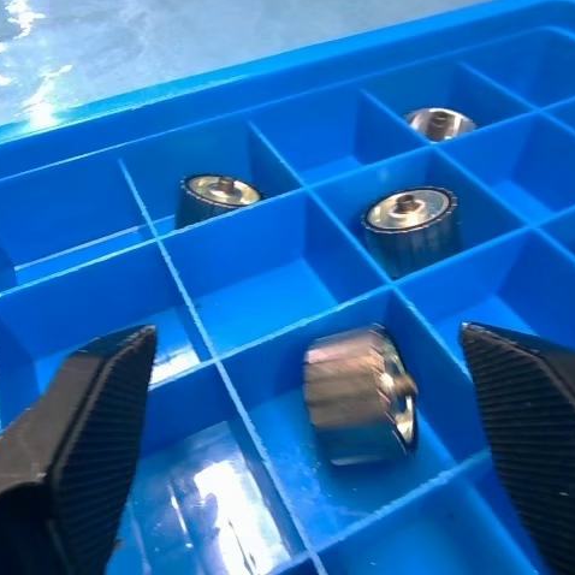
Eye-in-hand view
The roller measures 0.030 m across.
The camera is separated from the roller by 0.124 m.
